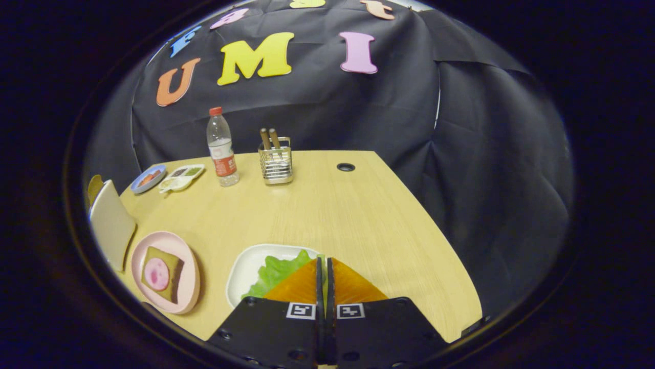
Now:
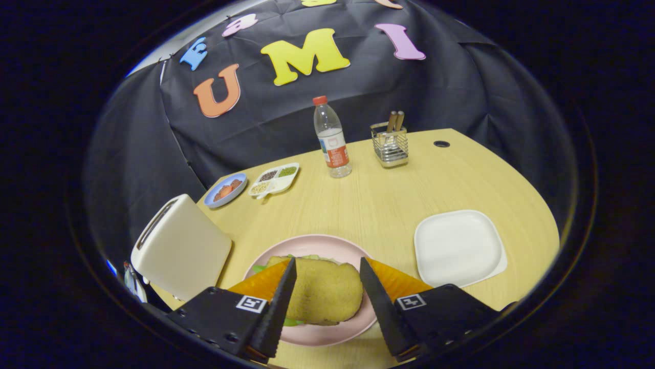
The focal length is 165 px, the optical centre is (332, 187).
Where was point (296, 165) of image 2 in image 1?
[202, 166]
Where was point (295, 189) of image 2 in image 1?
[190, 189]
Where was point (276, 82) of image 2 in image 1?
[219, 81]
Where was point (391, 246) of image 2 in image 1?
[221, 260]
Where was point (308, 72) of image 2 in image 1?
[249, 75]
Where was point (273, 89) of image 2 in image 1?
[215, 88]
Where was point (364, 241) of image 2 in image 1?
[206, 249]
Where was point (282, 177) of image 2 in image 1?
[186, 176]
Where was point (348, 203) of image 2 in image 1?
[213, 212]
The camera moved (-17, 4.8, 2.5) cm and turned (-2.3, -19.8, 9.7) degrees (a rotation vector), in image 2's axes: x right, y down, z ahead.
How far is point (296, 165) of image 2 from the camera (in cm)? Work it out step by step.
Same point in image 1: (202, 166)
Lens distortion: too large to triangulate
Depth by eye ≈ 54.6 cm
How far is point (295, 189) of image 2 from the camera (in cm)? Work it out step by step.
Same point in image 1: (190, 189)
Lens distortion: too large to triangulate
Depth by eye ≈ 44.9 cm
